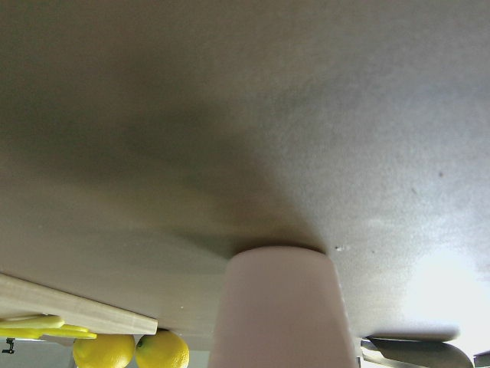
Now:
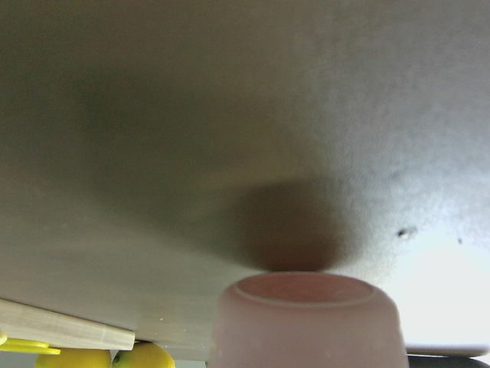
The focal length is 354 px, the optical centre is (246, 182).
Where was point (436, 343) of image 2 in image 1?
[404, 326]
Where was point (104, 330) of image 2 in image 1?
[134, 317]
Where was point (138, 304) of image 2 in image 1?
[165, 295]
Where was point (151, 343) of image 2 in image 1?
[170, 332]
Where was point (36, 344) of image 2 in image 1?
[79, 329]
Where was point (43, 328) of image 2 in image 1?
[90, 314]
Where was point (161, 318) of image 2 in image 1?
[180, 306]
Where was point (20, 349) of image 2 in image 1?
[66, 334]
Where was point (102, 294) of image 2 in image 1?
[140, 287]
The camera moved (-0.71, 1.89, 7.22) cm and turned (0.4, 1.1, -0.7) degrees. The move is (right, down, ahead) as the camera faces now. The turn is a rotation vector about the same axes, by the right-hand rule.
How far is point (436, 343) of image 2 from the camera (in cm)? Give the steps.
Same point in image 1: (404, 326)
Lens distortion: small
With the camera's turn undone = (404, 326) rotated by (-0.4, -1.1, 0.7) degrees = (395, 330)
Parallax in x = 395 - 436 = -41 px
Pixels from centre = 395 - 246 = 149 px
Depth = (focal length * move right - pixels from centre * move ahead) / parallax = (354 * (-0.71) - 149 * 7.22) / (-41) = (-251.34 - 1075.78) / (-41) = -1327.12 / (-41) = 32.4 cm
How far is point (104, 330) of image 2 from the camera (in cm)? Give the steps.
Same point in image 1: (134, 317)
Lens distortion: small
With the camera's turn undone = (134, 317) rotated by (-0.4, -1.1, 0.7) degrees = (124, 319)
Parallax in x = 124 - 104 = 20 px
Pixels from centre = 124 - 246 = -122 px
Depth = (focal length * move right - pixels from centre * move ahead) / parallax = (354 * (-0.71) - (-122) * 7.22) / 20 = (-251.34 - (-880.84)) / 20 = 629.5 / 20 = 31.5 cm
